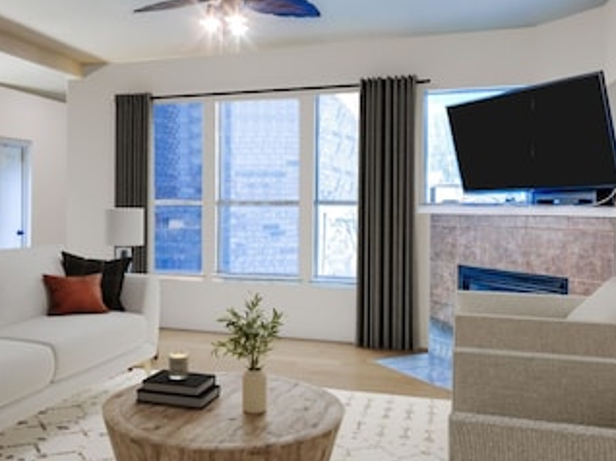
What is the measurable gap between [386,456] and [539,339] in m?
0.86

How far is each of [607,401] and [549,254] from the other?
8.95ft

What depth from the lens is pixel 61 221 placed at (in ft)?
26.1

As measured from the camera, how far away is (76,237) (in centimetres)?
639

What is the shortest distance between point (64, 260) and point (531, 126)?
9.95 ft

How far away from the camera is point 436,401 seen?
13.1ft

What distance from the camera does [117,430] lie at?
2.23 m

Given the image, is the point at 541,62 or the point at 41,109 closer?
the point at 541,62

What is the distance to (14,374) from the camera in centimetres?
281

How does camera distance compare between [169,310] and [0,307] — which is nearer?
[0,307]

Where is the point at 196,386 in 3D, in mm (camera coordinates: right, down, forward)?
(-434, 605, 2552)

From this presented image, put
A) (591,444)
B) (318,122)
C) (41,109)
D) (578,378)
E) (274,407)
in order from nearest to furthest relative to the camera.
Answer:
(591,444), (578,378), (274,407), (318,122), (41,109)

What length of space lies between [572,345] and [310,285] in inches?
133

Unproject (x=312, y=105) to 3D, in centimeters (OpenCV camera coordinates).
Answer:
(2, -105, 584)

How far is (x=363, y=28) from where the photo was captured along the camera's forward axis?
538 cm

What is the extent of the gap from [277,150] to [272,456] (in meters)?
4.13

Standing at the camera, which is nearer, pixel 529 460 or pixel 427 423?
pixel 529 460

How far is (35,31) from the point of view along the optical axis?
5476 millimetres

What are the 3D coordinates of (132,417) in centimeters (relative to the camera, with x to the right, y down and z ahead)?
(-63, 67, 235)

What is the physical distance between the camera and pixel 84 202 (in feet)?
20.9

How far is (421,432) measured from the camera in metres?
3.38

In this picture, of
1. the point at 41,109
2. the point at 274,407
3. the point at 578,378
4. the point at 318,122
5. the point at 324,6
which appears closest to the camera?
the point at 578,378

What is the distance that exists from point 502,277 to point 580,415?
2.96 metres
